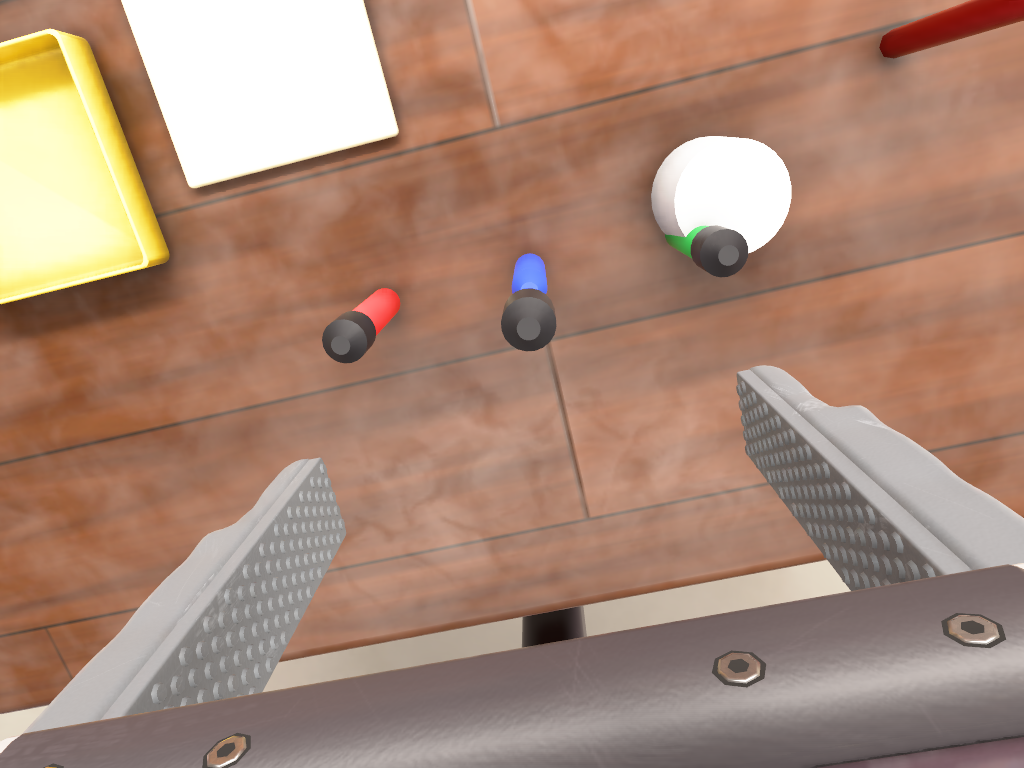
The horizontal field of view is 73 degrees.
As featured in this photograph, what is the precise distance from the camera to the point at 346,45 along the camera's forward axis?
41.1 cm

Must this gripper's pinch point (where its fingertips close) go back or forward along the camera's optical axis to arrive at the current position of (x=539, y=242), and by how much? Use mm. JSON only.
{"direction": "forward", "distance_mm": 266}

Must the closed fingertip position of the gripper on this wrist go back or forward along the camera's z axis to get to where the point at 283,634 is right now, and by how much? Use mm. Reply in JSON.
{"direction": "back", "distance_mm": 40}

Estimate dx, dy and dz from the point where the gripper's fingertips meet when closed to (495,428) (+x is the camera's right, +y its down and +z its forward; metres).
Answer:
(-0.017, 0.012, 0.306)

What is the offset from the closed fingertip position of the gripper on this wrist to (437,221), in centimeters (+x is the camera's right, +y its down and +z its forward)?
(-5.4, -12.5, 26.4)

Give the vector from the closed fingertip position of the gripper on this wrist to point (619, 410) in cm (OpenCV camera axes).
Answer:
(7.0, -0.1, 30.0)

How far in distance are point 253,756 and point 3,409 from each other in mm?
550

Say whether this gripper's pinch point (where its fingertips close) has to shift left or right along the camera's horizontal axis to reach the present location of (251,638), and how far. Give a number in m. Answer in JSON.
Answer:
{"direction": "left", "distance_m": 0.056}

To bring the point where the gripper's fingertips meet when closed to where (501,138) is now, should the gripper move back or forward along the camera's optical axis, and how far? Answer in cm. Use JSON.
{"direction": "forward", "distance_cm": 24.7}

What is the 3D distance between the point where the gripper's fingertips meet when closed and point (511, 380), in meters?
0.296

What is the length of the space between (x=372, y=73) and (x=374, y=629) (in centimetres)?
40.4

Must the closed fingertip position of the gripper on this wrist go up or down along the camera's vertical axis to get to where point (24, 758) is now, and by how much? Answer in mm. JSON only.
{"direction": "down", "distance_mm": 21}

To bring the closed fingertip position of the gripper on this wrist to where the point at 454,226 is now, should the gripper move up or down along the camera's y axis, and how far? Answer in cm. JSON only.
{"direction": "up", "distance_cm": 12.2}

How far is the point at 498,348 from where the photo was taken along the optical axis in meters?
0.473

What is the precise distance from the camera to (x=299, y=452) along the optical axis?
501 mm

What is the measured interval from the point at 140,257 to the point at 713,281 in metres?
0.379

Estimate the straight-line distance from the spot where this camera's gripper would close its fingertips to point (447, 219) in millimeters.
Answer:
296

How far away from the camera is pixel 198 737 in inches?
2.81

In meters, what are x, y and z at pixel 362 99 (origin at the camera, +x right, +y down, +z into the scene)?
(-0.091, -0.173, 0.420)

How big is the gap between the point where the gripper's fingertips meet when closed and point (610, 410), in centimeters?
30.6
